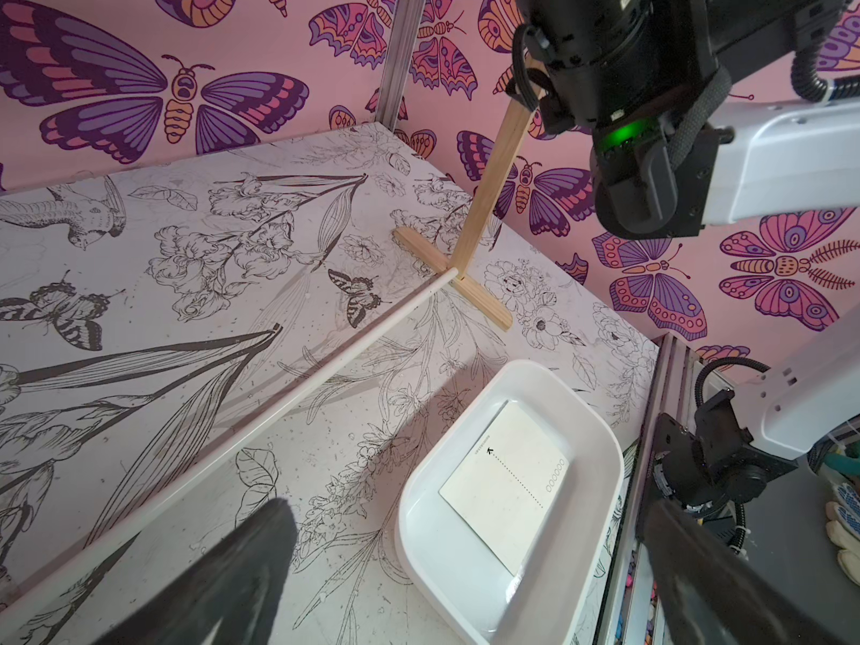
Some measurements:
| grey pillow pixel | Can't see any grey pillow. |
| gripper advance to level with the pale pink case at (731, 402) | No pale pink case in this image. |
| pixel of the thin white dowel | (253, 424) |
